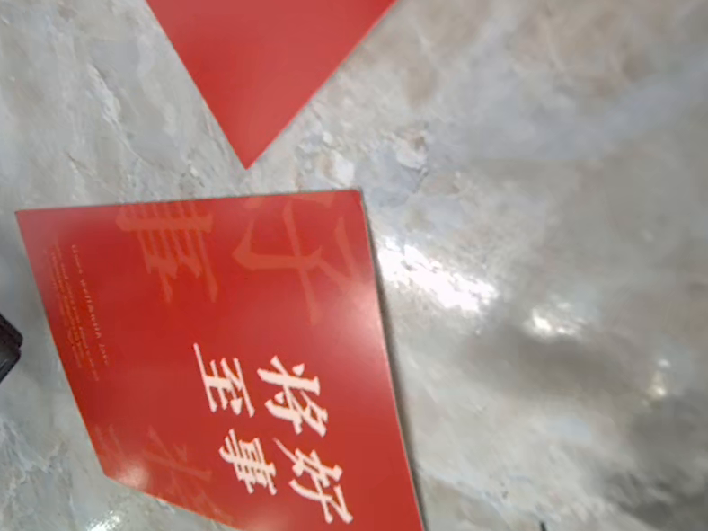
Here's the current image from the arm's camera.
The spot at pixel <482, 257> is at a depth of 11 centimeters.
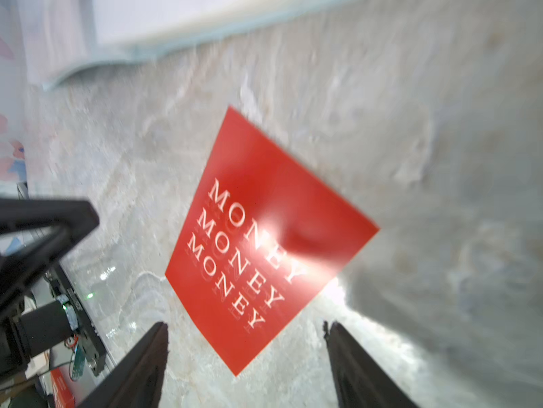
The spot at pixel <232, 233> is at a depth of 14 centimeters.
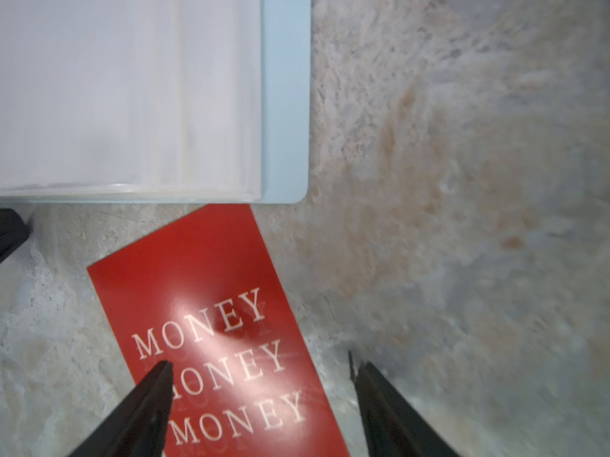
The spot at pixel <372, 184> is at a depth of 10 centimeters.
